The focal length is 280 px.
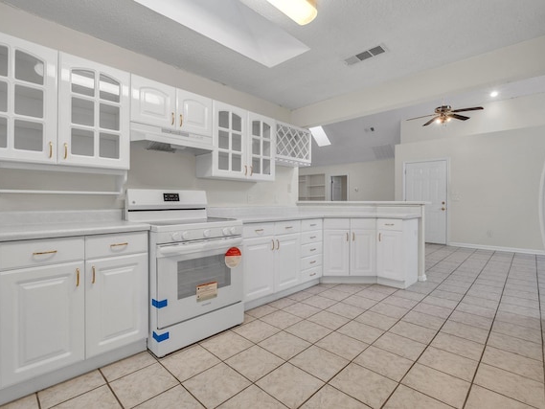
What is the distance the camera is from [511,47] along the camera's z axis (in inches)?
104

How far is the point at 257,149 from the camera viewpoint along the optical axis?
11.1 feet

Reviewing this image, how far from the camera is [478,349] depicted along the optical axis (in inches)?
80.0

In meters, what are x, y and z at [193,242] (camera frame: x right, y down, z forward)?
(-0.59, 0.29, 2.09)

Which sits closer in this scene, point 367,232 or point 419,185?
point 367,232

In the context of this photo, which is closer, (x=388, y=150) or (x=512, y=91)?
(x=512, y=91)

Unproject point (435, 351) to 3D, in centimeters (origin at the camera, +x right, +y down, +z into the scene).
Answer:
(116, 104, 200)

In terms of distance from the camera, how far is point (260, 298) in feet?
9.18

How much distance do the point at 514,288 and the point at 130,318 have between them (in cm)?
420

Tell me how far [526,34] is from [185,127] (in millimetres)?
3139

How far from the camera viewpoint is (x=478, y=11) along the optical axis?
7.22ft

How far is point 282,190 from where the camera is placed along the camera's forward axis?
4258mm

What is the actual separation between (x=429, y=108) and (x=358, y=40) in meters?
4.85

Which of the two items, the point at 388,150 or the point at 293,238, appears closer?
the point at 293,238

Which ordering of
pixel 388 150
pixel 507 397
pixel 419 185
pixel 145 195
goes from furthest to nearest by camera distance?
pixel 388 150 > pixel 419 185 > pixel 145 195 > pixel 507 397

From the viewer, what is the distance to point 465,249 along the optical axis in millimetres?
5996

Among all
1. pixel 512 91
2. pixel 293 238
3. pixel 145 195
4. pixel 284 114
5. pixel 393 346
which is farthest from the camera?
pixel 512 91

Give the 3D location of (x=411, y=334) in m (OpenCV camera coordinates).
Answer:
(1.11, 1.04, 2.23)

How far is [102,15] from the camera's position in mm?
2173

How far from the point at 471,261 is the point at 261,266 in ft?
13.7

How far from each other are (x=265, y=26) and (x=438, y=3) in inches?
58.9

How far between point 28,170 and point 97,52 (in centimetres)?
119

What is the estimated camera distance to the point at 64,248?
5.35ft
